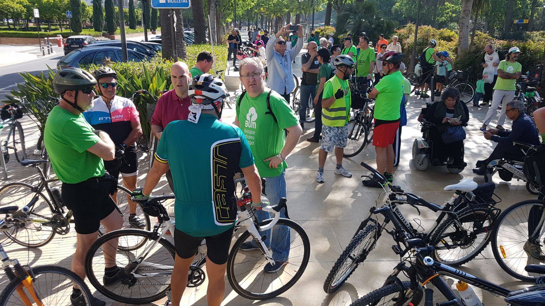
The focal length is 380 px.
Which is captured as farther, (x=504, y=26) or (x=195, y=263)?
(x=504, y=26)

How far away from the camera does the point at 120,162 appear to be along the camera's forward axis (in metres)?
4.07

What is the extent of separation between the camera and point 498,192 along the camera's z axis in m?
5.73

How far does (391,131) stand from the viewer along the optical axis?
5.54m

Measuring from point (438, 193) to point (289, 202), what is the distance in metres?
2.27

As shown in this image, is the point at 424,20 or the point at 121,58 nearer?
the point at 121,58

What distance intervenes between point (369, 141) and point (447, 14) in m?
49.6

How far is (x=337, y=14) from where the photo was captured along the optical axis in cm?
3084

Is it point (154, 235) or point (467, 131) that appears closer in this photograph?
point (154, 235)

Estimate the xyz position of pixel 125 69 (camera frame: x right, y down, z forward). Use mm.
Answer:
(-2874, -1635, 7445)

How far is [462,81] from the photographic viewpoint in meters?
13.0

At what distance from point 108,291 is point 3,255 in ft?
3.34

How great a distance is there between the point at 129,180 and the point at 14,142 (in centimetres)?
366

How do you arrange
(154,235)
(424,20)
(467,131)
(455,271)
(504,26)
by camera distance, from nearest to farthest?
1. (455,271)
2. (154,235)
3. (467,131)
4. (504,26)
5. (424,20)

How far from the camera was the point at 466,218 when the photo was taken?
3545 mm

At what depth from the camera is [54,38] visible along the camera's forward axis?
34.5 meters

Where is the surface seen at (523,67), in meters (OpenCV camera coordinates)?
(7.98, -2.74, 12.12)

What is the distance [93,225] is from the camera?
315cm

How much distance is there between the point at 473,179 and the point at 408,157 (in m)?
1.29

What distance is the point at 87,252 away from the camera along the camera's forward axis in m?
3.07

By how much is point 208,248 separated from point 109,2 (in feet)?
139

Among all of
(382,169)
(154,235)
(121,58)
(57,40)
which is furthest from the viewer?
(57,40)

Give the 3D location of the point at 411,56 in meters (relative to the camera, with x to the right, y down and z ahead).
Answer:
(6.08, -4.25, 16.69)
